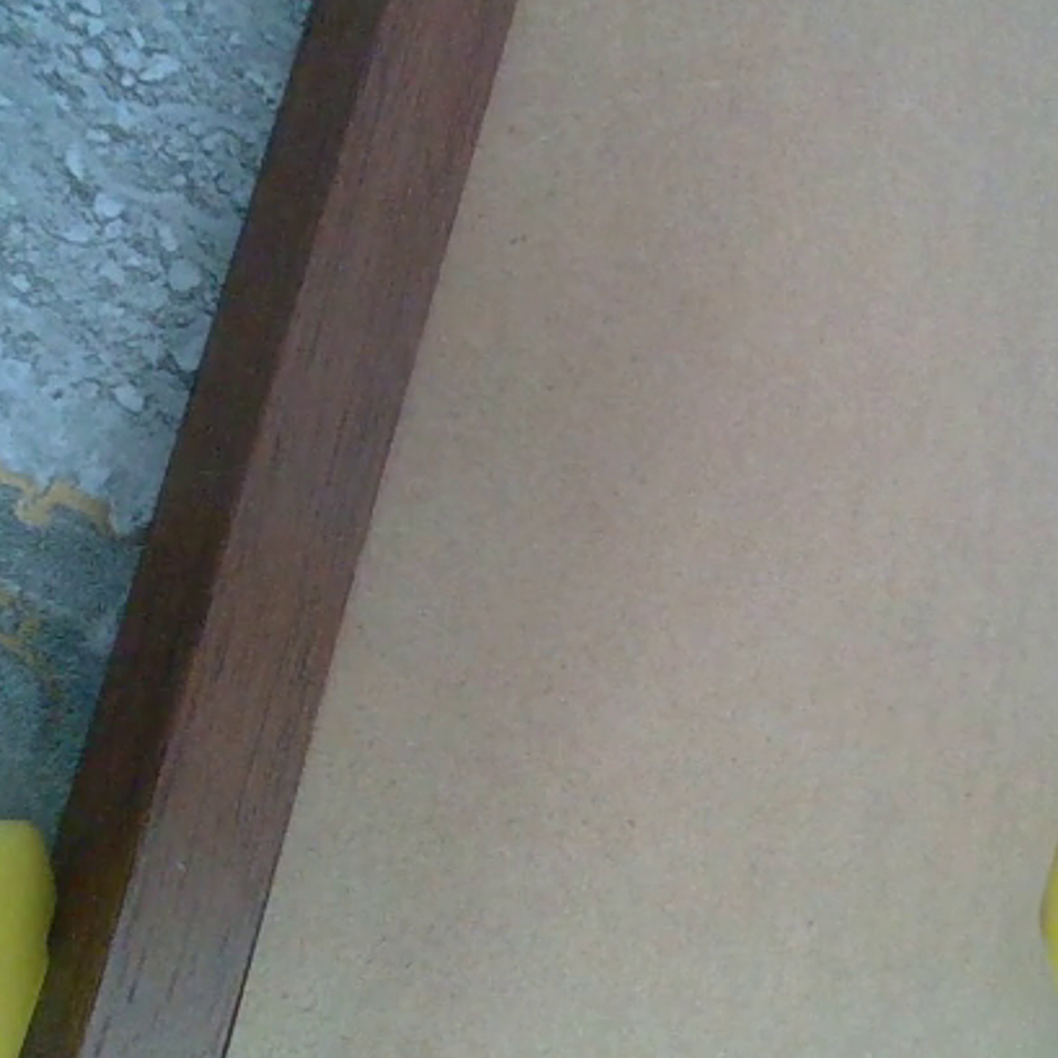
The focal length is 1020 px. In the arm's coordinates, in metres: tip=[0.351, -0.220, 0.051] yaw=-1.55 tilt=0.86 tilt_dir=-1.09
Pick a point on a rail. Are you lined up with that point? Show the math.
Rail: at (249, 629)
Going straight down, the gripper lands at: (337, 785)
Gap right in the picture ~ -0.016 m
Gap up in the picture ~ 0.022 m
Picture right, in the arm's axes = (cos(yaw), sin(yaw)) = (cos(-1.55), sin(-1.55)) = (0.021, -1.000)
Picture up, in the arm's axes = (-sin(yaw), cos(yaw)) = (1.000, 0.021)
Move = gap right * picture right + gap up * picture up = -0.016 * (0.021, -1.000) + 0.022 * (1.000, 0.021) = (0.022, 0.016) m
Goal = tip + move = (0.351, -0.220) + (0.022, 0.016) = (0.373, -0.204) m
Length of the move = sqrt(0.022**2 + 0.016**2) = 0.027 m
Lined up (within 0.02 m)? 0.027 >= 0.02, so no
